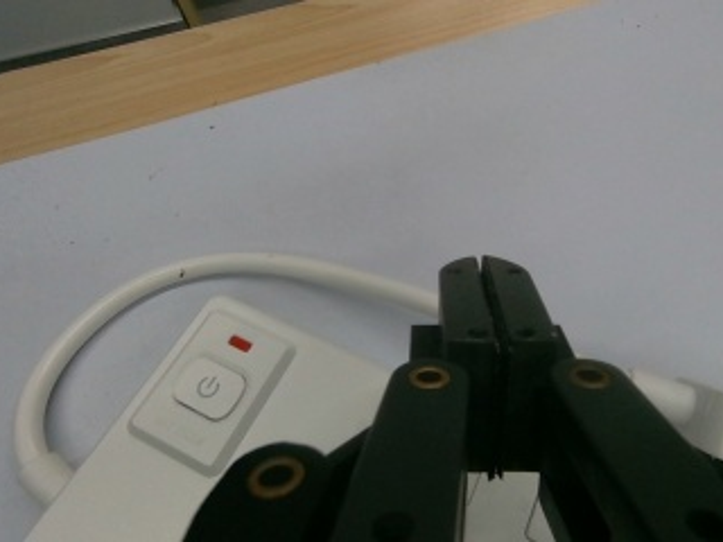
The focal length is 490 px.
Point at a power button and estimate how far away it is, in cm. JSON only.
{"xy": [211, 387], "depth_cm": 13.0}
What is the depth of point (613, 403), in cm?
6.6
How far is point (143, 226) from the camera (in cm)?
18.8
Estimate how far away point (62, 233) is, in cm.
18.6
